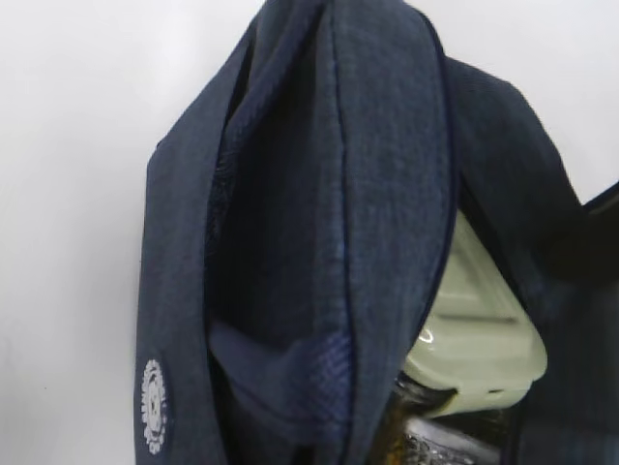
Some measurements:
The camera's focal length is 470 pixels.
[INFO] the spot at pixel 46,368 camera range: 31.1 centimeters
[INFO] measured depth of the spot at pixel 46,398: 30.6 centimeters
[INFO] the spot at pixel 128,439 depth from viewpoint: 30.5 centimeters
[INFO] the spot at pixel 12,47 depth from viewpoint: 35.8 centimeters
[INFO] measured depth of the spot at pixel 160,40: 37.5 centimeters
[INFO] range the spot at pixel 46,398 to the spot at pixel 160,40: 26.9 centimeters
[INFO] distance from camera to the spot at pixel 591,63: 41.5 centimeters
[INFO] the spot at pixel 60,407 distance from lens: 30.6 centimeters
